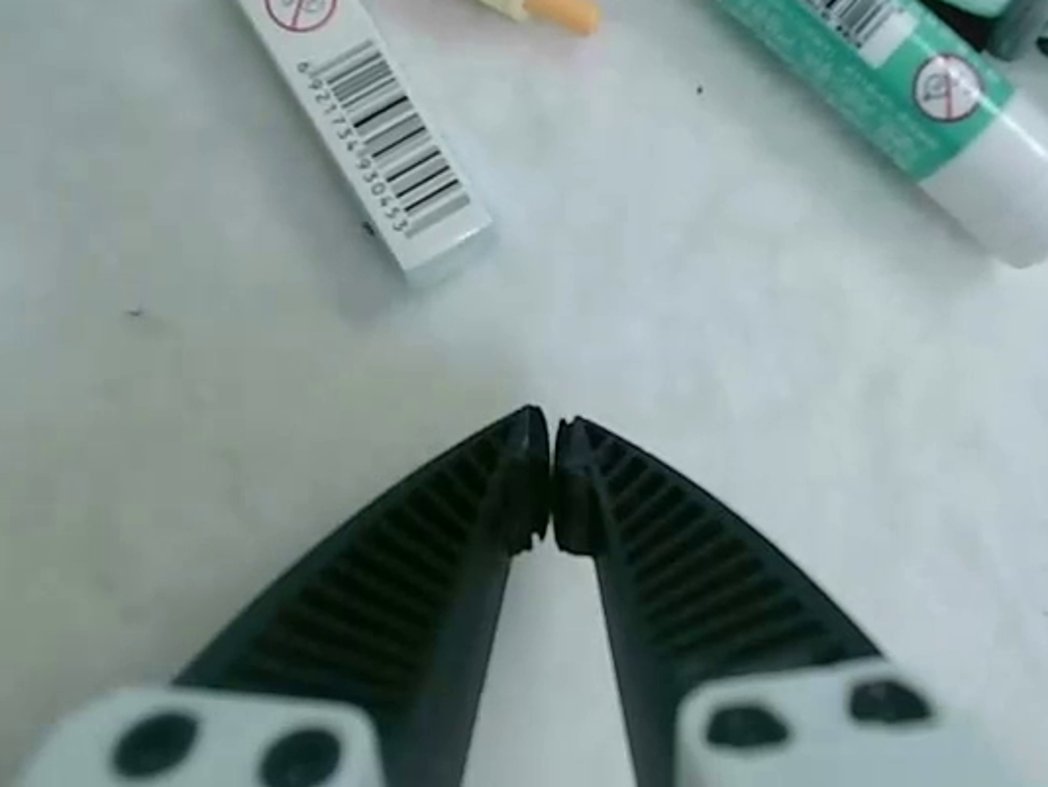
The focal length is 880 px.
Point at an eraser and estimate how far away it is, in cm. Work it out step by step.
Pixel: (346, 101)
Edge pixels: (301, 107), (389, 55)
Size in the image = √((389 - 301)² + (107 - 55)²) = 102 px
Physical size ≈ 1.5 cm
Depth = focal length · physical size / size in the image = 880 · 1.5 / 102 = 12.9 cm
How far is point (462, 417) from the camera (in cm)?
14.0
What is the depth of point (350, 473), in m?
0.138
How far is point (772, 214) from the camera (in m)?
0.145
